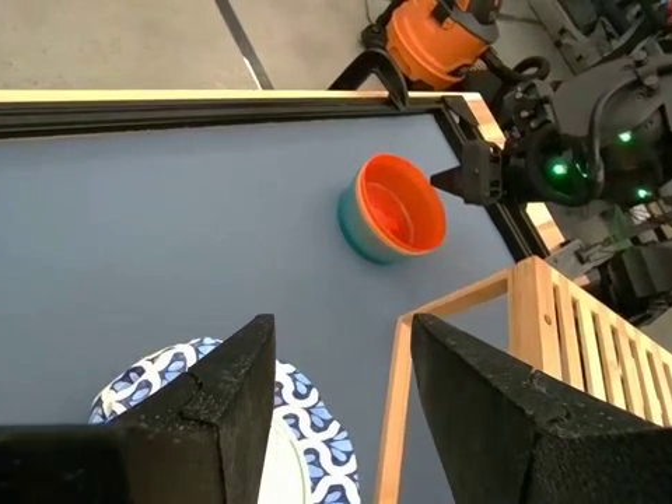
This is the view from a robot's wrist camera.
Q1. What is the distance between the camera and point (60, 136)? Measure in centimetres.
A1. About 36.2 centimetres.

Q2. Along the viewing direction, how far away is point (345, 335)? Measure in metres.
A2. About 0.453 metres.

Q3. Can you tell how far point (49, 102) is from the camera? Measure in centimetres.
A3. About 35.6 centimetres.

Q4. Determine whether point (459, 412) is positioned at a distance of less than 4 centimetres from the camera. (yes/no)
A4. No.

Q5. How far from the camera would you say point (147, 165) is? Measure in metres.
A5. About 0.400 metres.

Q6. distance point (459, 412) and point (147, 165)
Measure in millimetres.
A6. About 387 millimetres.

